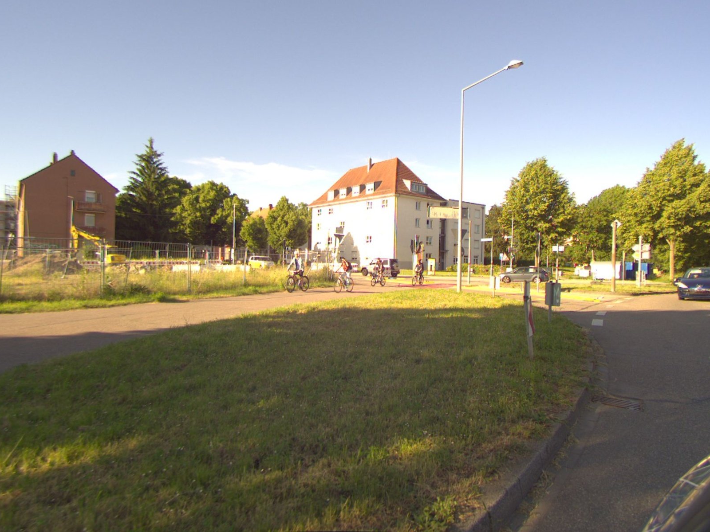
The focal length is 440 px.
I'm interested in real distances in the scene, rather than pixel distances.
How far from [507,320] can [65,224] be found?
5611 cm

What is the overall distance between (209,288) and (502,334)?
510 inches

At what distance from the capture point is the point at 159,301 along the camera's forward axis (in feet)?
45.4

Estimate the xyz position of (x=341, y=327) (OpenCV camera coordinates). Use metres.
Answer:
(-0.30, 1.31, 9.74)

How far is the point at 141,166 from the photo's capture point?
64994 millimetres

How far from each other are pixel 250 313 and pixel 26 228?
168ft

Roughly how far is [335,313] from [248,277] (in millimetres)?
11739

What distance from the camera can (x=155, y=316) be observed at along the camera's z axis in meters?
10.9

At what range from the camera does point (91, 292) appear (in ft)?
44.2

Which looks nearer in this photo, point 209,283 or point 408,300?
point 408,300

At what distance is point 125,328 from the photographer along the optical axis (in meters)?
9.09

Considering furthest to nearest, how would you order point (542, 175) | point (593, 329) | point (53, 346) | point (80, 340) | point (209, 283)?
1. point (542, 175)
2. point (209, 283)
3. point (593, 329)
4. point (80, 340)
5. point (53, 346)

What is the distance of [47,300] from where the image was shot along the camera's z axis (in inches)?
494

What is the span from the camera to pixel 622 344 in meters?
8.24

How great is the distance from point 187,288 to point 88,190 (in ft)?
148

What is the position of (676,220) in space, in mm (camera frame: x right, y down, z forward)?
(26168, -3607, 36793)

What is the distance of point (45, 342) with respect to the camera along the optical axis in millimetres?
7562

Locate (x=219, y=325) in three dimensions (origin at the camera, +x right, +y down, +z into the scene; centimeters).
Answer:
(-287, 122, 925)

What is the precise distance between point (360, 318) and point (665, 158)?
40585mm

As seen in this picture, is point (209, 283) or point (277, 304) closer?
point (277, 304)

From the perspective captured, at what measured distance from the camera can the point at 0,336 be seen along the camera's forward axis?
25.8 ft

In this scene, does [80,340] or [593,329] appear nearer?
[80,340]

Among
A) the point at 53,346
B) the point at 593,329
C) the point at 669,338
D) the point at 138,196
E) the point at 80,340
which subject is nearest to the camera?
the point at 53,346
